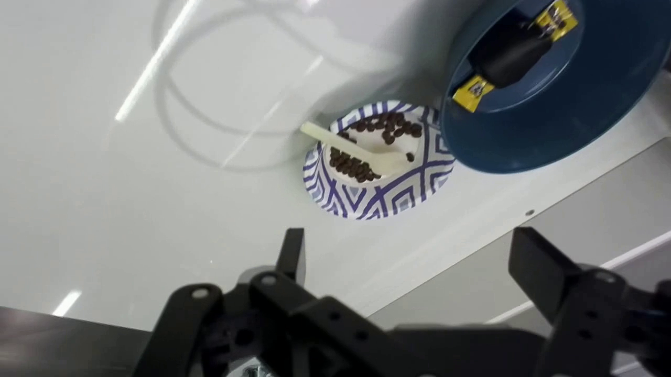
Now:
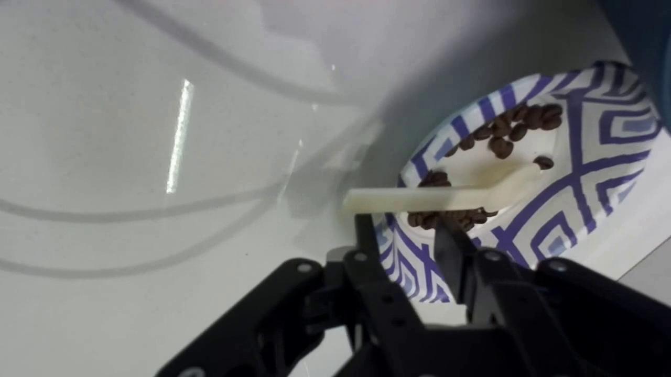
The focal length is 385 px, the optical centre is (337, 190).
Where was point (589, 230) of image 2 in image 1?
[422, 199]
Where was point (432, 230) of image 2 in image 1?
[341, 174]
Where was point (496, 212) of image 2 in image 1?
[379, 176]
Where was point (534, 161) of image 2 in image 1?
[406, 154]
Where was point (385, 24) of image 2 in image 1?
[354, 57]
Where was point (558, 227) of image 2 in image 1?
[408, 194]
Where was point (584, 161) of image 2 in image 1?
[428, 160]
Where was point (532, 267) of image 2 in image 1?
[389, 212]
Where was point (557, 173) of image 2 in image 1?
[415, 164]
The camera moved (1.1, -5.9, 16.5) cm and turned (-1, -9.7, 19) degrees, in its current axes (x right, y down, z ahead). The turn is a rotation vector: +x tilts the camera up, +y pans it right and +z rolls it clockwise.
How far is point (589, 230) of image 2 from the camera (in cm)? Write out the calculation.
Match in image 1: (422, 199)
Lens distortion: small
Without the rotation = (422, 199) rotated by (1, 9.7, -19) degrees = (490, 152)
Disparity in x = 490 - 589 = -99 px
Pixels from centre = 490 - 337 = 153 px
Depth = (focal length · move right - pixels from centre · move ahead) / disparity = (385 · 1.1 - 153 · 16.5) / (-99) = (423.5 - 2524.5) / (-99) = -2101 / (-99) = 21.2 cm
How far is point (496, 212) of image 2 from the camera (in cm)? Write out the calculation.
Match in image 1: (379, 176)
Lens distortion: small
Without the rotation = (379, 176) rotated by (1, 9.7, -19) degrees = (437, 145)
Disparity in y = 145 - 212 = -67 px
Pixels from centre = 145 - 190 = -45 px
Depth = (focal length · move down - pixels from centre · move ahead) / disparity = (385 · (-5.9) - (-45) · 16.5) / (-67) = (-2271.5 - (-742.5)) / (-67) = -1529 / (-67) = 22.8 cm
